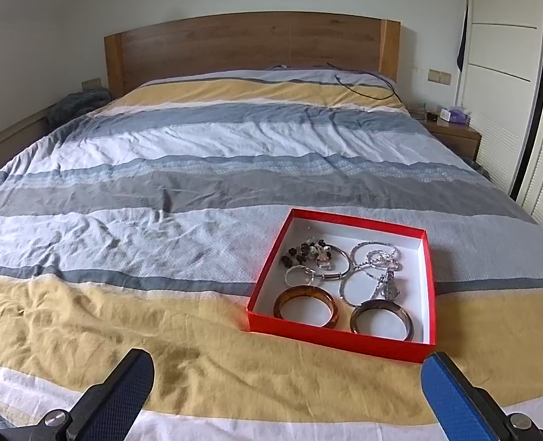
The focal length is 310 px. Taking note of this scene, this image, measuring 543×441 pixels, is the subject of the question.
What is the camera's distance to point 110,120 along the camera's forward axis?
131.2 cm

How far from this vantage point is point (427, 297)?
339 mm

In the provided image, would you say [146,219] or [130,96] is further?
[130,96]

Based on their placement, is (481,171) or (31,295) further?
(481,171)

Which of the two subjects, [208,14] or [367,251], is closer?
[367,251]

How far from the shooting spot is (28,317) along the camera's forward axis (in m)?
0.331

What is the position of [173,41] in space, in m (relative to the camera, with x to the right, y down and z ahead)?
(-0.614, -1.138, 1.677)

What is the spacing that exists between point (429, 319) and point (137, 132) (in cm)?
109.8

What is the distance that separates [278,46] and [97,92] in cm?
122.9

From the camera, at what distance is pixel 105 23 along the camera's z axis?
160.2 cm

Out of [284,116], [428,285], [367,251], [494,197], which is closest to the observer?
[428,285]

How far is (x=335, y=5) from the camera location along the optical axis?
5.105 feet

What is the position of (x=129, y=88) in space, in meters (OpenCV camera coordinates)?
(-0.945, -0.909, 1.829)

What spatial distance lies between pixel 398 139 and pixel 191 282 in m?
0.824

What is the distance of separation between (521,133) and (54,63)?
291.6cm

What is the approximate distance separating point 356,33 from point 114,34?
5.009ft

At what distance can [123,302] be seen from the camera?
1.191 feet

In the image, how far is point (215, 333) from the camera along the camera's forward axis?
32.6 cm

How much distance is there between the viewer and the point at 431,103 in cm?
183.7

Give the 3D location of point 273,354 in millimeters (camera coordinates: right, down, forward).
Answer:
(1, 136, 300)

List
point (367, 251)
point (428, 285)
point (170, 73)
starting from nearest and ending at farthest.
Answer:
1. point (428, 285)
2. point (367, 251)
3. point (170, 73)

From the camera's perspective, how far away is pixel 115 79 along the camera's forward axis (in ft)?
5.865

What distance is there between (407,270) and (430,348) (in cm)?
15.3
